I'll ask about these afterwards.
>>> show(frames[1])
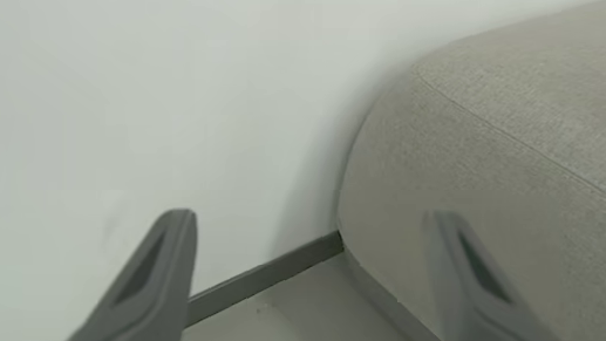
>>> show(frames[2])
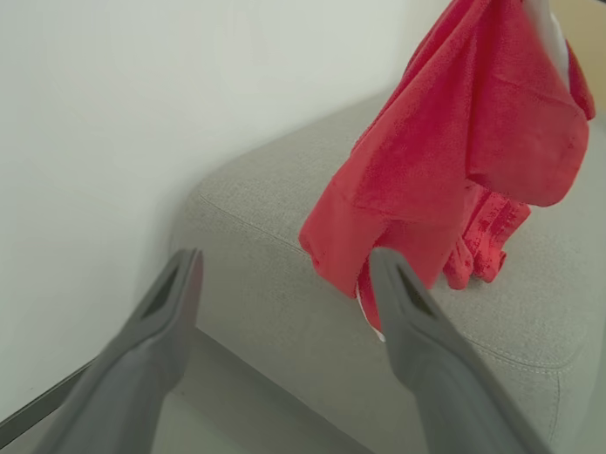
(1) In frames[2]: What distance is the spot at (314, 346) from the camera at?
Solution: ~52.1 centimetres
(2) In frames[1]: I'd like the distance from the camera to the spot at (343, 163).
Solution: ~68.2 centimetres
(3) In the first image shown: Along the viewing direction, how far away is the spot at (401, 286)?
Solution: ~59.4 centimetres
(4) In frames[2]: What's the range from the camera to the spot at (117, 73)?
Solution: ~49.1 centimetres
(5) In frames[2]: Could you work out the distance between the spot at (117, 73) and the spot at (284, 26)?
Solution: ~30.9 centimetres
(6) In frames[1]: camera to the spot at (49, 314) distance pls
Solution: ~54.3 centimetres
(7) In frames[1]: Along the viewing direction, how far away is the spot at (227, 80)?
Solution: ~50.4 centimetres
